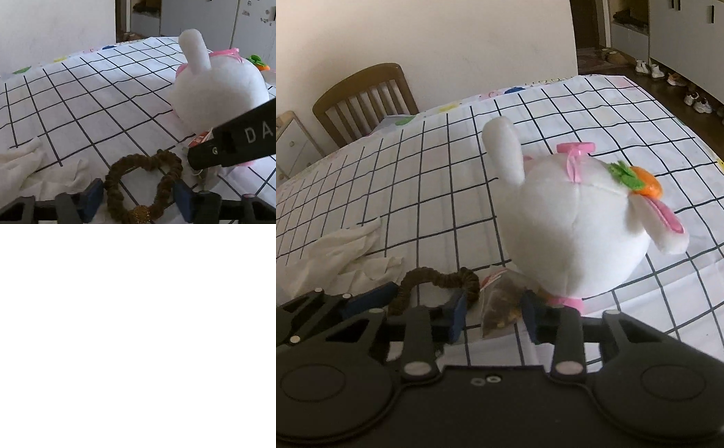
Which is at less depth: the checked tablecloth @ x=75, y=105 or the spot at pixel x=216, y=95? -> the spot at pixel x=216, y=95
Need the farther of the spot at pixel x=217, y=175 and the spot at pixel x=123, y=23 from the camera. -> the spot at pixel x=123, y=23
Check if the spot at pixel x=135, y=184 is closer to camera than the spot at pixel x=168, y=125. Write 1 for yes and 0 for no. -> 1
